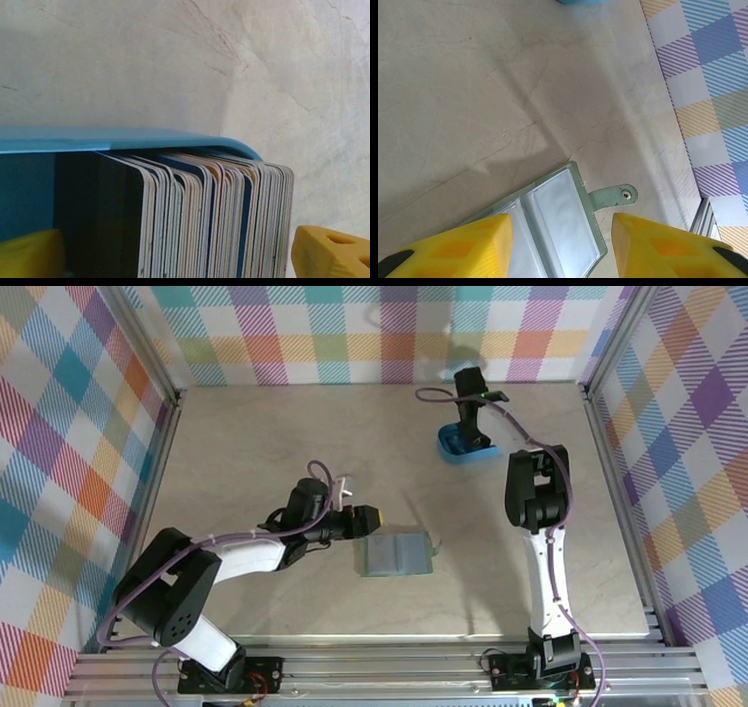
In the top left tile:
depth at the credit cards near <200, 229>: 0.069 m
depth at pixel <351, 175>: 0.250 m
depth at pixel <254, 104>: 0.167 m
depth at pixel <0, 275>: 0.065 m
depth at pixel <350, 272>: 0.067 m
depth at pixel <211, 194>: 0.069 m
